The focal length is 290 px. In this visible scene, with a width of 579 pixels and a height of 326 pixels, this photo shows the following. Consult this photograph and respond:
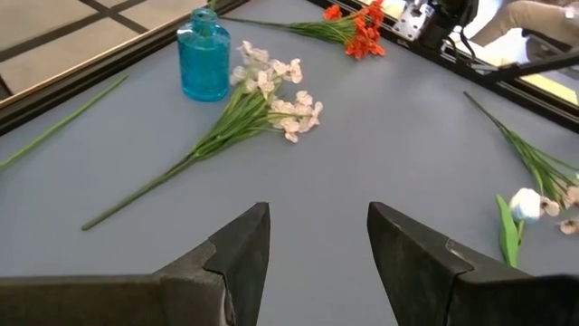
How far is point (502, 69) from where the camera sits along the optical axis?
1.923ft

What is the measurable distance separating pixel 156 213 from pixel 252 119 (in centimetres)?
16.5

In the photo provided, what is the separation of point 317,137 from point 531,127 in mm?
447

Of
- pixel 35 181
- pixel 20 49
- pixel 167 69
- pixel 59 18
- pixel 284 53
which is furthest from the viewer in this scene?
pixel 59 18

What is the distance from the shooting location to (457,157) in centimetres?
45.5

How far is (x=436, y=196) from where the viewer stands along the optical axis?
1.304ft

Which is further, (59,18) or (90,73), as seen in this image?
(59,18)

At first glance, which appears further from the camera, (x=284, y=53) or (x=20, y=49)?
(x=20, y=49)

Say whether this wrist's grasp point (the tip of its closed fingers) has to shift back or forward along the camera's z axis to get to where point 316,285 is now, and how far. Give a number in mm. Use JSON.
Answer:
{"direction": "forward", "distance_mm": 182}

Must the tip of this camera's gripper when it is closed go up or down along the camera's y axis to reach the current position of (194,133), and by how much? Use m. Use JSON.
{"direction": "up", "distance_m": 0.060}

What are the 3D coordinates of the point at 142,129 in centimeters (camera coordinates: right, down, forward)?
(-18.3, -4.4, 35.6)

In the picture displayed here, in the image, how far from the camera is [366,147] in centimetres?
42.3

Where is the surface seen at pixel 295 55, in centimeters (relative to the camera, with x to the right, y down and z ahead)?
(0.5, -19.8, 52.5)

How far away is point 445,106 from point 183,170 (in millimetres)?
466

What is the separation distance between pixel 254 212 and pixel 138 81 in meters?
0.390

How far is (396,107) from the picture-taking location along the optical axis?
49.7 cm

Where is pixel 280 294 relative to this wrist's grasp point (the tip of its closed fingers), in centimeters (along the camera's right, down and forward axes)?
(-2.1, 10.4, 17.0)

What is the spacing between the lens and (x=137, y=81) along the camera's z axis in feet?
1.318

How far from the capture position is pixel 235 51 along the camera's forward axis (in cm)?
49.3

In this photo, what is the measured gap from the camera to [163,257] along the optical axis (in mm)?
275

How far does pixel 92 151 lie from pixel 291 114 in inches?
9.52

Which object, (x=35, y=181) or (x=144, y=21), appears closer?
(x=35, y=181)

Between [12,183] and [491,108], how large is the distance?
73.1 cm

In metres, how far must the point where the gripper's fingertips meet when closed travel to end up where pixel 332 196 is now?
0.253

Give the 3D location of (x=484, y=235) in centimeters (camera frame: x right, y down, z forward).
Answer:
(24.8, 9.0, 37.5)

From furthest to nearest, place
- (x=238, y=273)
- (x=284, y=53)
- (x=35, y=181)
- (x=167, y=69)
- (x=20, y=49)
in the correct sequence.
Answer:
(x=20, y=49) → (x=284, y=53) → (x=167, y=69) → (x=35, y=181) → (x=238, y=273)

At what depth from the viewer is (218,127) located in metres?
0.367
